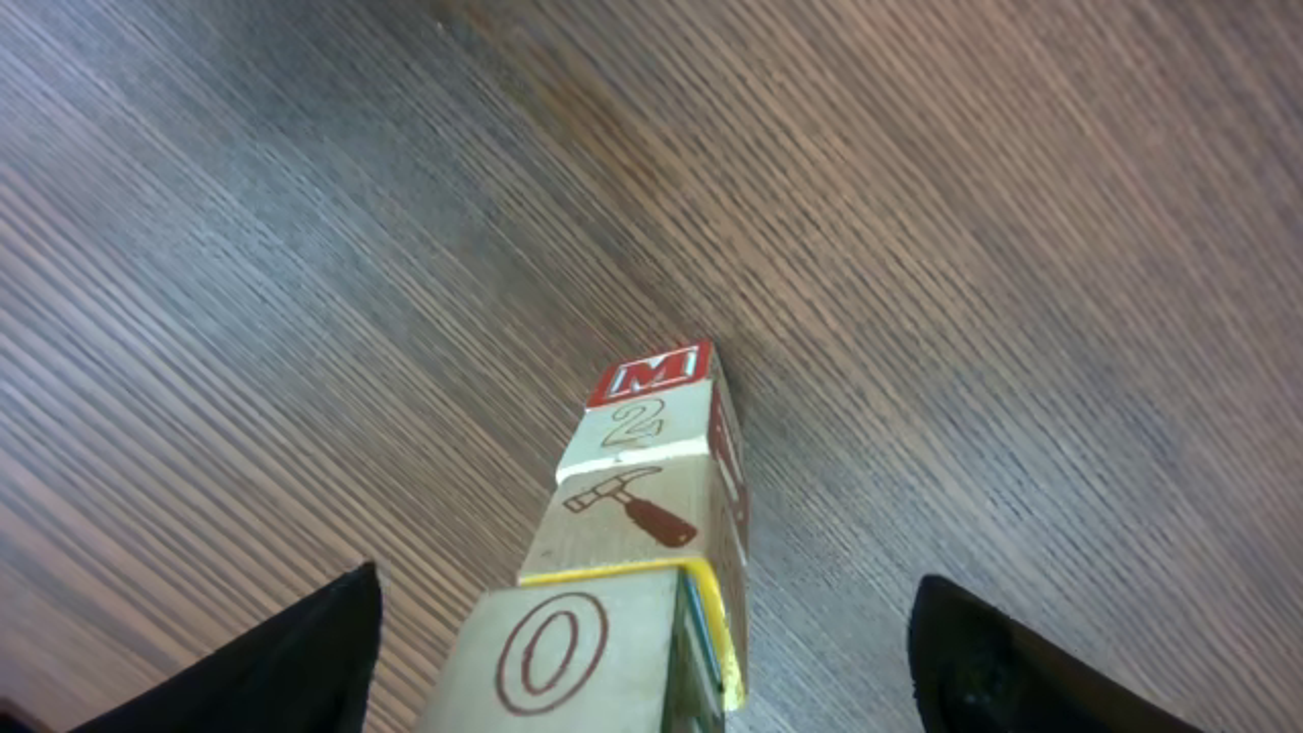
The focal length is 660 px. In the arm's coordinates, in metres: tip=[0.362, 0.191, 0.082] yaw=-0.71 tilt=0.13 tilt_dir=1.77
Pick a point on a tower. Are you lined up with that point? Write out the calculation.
Tower: at (636, 485)
Going straight down, the gripper lands at: (680, 377)
Gap right in the picture ≈ -0.004 m
Gap up in the picture ≈ 0.006 m (measured in the arm's xy plane; from this camera angle, the point appears below the landing spot)
Picture right, in the arm's axes = (cos(yaw), sin(yaw)) = (cos(-0.71), sin(-0.71)) = (0.758, -0.652)
Picture up, in the arm's axes = (-sin(yaw), cos(yaw)) = (0.652, 0.758)
Move = gap right × picture right + gap up × picture up = -0.004 × (0.758, -0.652) + 0.006 × (0.652, 0.758) = (0.001, 0.007) m
Goal = tip + move = (0.362, 0.191) + (0.001, 0.007) = (0.363, 0.198) m
Distance to move = √(0.001² + 0.007²) = 0.007 m
Lined up (within 0.02 m)? 0.007 < 0.02, so yes
